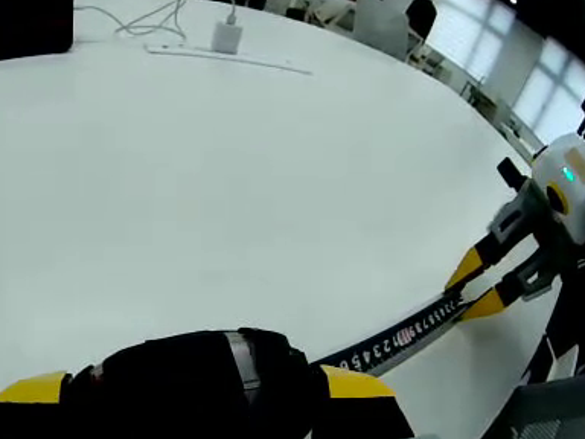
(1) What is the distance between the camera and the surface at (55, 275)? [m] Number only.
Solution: 0.150
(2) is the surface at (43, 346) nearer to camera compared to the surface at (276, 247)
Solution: Yep
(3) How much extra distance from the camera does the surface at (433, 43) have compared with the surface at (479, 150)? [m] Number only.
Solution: 3.756
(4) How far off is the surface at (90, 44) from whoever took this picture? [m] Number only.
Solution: 0.370
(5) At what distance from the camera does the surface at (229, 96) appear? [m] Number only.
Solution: 0.382
